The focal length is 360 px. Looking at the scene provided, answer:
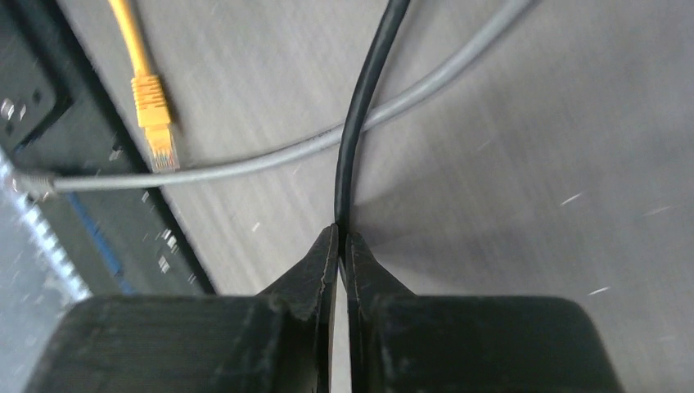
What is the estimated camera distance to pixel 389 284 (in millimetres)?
88

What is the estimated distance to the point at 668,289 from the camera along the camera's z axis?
11.1 centimetres

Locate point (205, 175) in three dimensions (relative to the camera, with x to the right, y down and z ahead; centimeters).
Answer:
(-7.0, -1.1, 17.0)

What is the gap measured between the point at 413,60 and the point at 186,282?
174 mm

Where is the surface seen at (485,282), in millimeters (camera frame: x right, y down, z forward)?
(52, 32, 134)

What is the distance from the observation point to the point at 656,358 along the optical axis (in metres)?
0.118

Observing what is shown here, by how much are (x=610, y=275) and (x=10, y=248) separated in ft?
1.274

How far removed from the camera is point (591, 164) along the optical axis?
108 mm

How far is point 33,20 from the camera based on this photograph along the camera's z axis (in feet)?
0.588

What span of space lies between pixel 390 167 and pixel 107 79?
0.155m

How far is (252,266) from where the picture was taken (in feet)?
0.593

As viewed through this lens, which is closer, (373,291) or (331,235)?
(373,291)

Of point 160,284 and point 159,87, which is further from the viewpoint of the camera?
point 160,284

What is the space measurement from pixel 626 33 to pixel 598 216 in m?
0.054

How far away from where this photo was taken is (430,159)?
0.127 metres

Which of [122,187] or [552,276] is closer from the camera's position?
[552,276]

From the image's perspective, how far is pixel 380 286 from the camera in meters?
0.086

